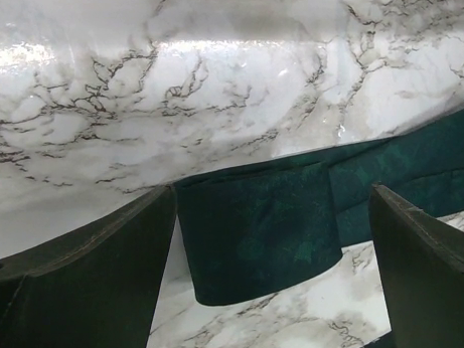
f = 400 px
[INFO] lateral gap from the fingertips to the dark teal fabric necktie (meters; positive means right): -0.003
[INFO] remaining stroke from the jaw tips to the dark teal fabric necktie (meters): 0.012
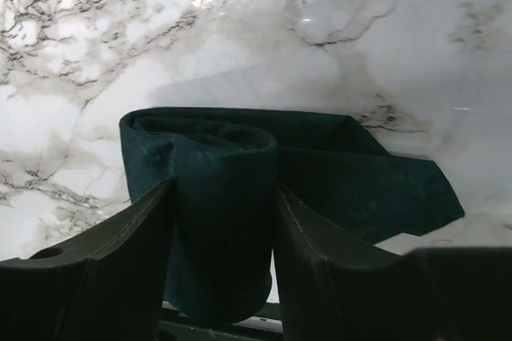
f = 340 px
[INFO] lateral gap from the fingertips to the dark teal fabric necktie (meters; count right as positive): 0.004
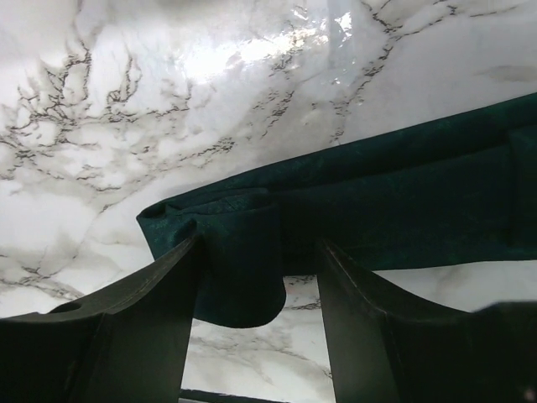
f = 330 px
[INFO] lateral gap from the fingertips to the fabric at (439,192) (meters; use signs: + is right): 0.071
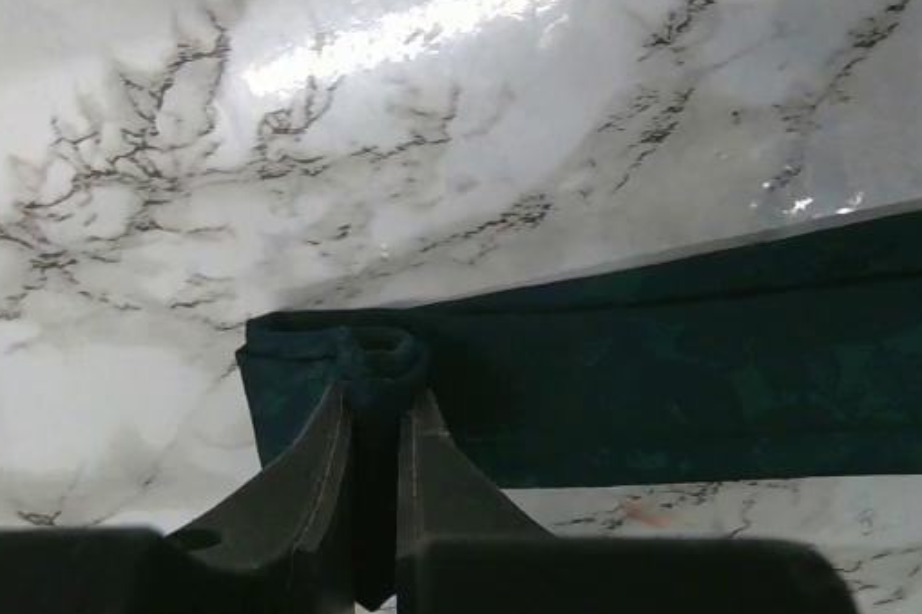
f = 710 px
[INFO] lateral gap from the fingertips to the fabric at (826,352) (meters; use signs: + is right): 0.091
